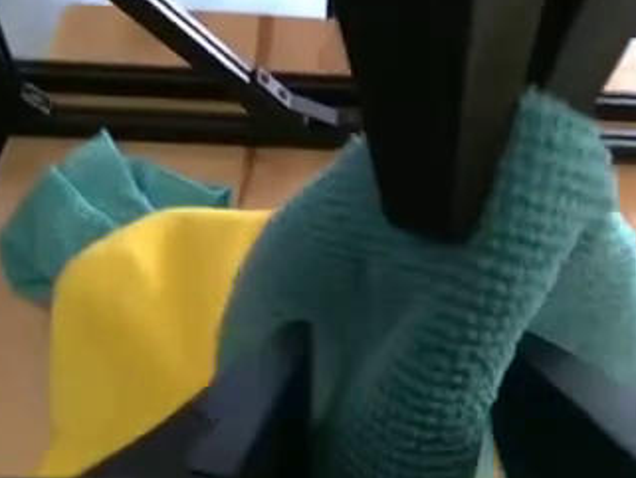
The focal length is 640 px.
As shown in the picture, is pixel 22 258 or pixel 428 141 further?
pixel 22 258

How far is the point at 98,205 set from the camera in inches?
15.60

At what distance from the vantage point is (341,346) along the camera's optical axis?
3.65 inches

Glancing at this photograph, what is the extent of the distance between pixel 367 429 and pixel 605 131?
21.22 inches

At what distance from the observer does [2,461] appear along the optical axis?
36.3 centimetres

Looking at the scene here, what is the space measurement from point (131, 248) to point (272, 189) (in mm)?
156

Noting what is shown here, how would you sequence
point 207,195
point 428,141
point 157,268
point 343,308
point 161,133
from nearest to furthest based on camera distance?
point 428,141 → point 343,308 → point 157,268 → point 207,195 → point 161,133

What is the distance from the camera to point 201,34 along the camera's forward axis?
1.508ft

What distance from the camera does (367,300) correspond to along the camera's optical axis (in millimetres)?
88

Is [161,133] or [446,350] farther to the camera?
[161,133]

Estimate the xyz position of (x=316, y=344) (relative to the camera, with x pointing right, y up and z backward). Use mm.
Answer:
(0, -16, -96)

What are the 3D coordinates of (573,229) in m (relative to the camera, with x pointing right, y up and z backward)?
(0.030, 0.001, -0.074)

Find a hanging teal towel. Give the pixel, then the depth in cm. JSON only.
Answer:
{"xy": [496, 316], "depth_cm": 7.5}

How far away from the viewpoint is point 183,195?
0.44 meters

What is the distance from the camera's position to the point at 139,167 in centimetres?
44.1

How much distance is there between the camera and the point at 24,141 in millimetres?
521
